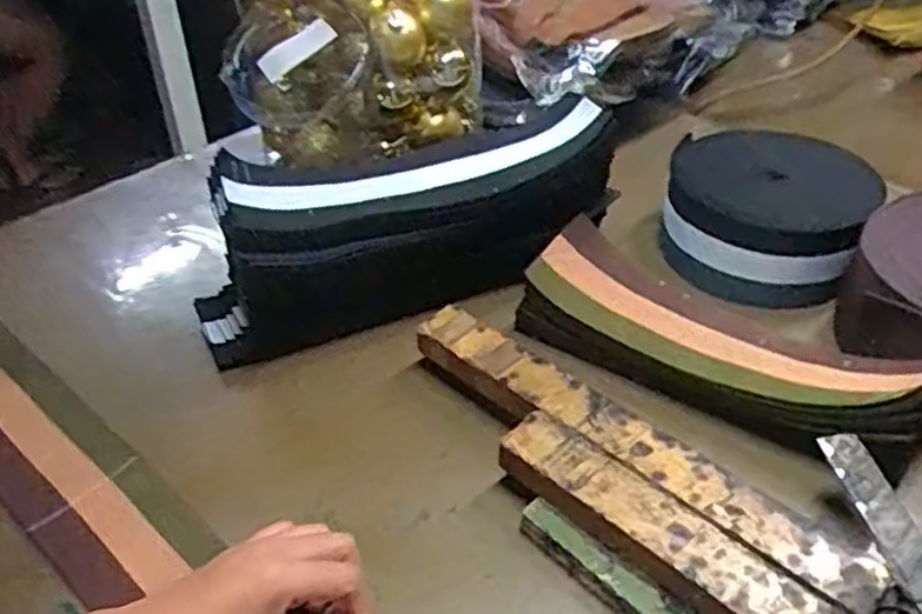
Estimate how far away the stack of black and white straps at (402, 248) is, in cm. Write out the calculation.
Opposite edges: (215, 216), (614, 158)
True span ≈ 30.7 cm
Span in pixels = √((614 − 215)² + (216 − 158)²) = 403 px
Focal length ≈ 830 px
Depth = focal length × true span / span in pixels = 830 × 30.7 / 403 = 63.2 cm
